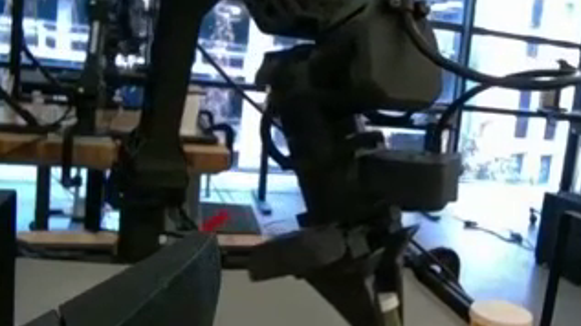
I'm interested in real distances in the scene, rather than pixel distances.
Measured point to point, point (173, 21) and point (116, 176) are 207 millimetres apart.
Measured point to point, point (173, 125) and point (301, 99) are 323 millimetres apart.
Measured point to point, point (429, 268) and point (528, 6) are 4154 millimetres apart.
The camera is separated from point (173, 125) by 666 millimetres.
The camera depth at point (429, 268) is 750 millimetres.
